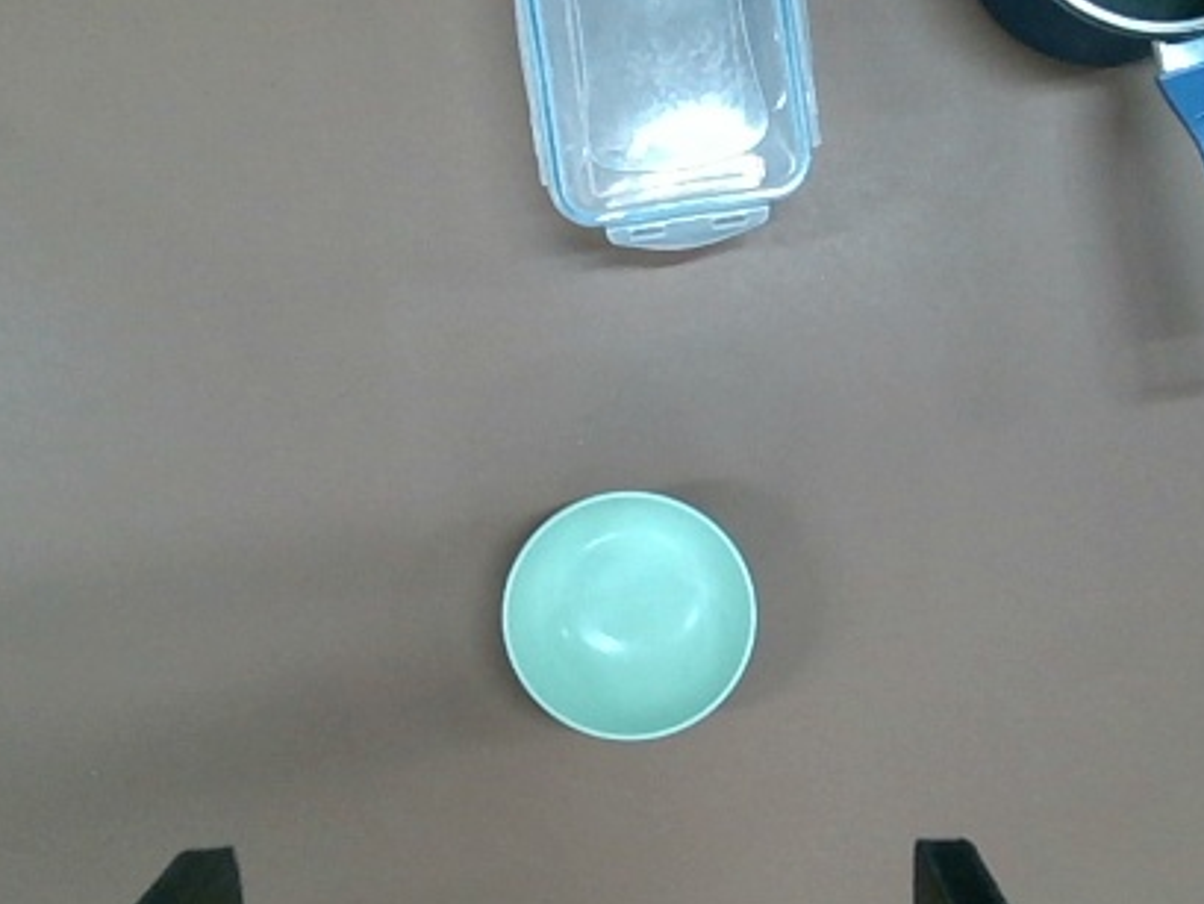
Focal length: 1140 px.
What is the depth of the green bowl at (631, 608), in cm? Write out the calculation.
True size ≈ 13.7 cm
Edges: (504, 616), (755, 616)
Size in the image = 755 − 504 = 251 px
Distance from the camera = focal length × true size ÷ size in the image = 1140 × 13.7 ÷ 251 = 62.2 cm
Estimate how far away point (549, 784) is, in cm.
66.0
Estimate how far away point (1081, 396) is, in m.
0.64
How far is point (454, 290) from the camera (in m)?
0.63
